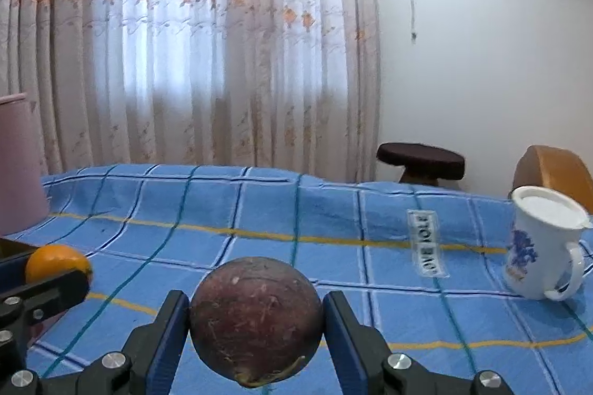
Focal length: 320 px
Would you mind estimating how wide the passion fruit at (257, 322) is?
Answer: 0.047 metres
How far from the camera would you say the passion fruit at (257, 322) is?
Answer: 0.096 metres
